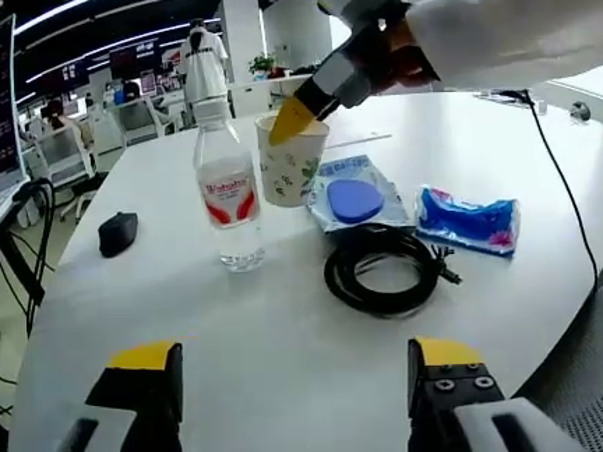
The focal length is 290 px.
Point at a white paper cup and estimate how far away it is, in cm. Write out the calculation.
Pixel: (289, 166)
Opposite edges: (260, 157), (316, 166)
Apparent span = sqrt((316 - 260)^2 + (166 - 157)^2) = 57 px
True span: about 5.3 cm
Depth = focal length * true span / apparent span = 290 * 5.3 / 57 = 27.0 cm
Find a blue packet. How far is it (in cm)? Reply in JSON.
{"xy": [487, 229], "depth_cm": 30.5}
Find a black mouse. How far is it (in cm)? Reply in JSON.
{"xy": [117, 230], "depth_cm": 36.5}
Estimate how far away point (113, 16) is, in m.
3.67
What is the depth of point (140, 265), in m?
0.34
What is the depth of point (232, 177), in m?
0.26
